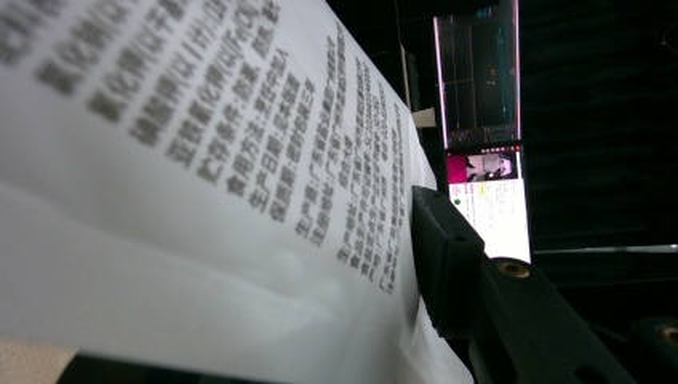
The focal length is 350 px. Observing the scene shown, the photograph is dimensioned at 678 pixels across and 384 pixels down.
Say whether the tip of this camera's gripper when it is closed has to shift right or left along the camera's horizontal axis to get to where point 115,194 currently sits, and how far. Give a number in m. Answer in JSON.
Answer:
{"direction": "left", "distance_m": 0.035}

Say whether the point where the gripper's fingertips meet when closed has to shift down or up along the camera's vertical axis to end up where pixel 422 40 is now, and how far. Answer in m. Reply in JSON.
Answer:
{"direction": "up", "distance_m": 1.592}

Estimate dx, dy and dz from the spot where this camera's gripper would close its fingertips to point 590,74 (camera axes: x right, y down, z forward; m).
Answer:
(2.450, -1.148, 3.246)

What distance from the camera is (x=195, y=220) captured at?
4.7 centimetres

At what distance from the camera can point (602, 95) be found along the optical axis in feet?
11.000

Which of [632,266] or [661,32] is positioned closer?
[661,32]

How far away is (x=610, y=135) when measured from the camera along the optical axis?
3.371 metres

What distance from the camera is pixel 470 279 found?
0.083m

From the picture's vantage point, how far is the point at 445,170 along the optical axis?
3.794 meters

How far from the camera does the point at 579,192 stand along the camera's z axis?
11.485 ft

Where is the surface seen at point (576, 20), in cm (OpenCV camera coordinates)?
(229.0, -165.1, 331.6)

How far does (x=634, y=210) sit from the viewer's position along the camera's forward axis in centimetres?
340.9

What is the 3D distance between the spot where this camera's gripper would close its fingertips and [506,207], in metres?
3.929

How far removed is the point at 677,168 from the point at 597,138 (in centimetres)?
74.5

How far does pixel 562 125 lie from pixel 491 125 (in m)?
0.662

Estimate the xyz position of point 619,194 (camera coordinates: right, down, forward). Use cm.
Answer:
(278.7, 2.8, 341.6)

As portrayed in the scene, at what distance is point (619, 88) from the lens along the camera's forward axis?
10.860ft

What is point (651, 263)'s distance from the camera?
11.209ft

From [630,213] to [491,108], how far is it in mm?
1711

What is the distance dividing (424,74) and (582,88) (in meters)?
1.536

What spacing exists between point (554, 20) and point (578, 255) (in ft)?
7.739

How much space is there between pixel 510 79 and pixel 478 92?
32.1cm

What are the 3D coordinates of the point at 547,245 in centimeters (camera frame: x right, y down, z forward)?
(219.9, 56.7, 363.1)
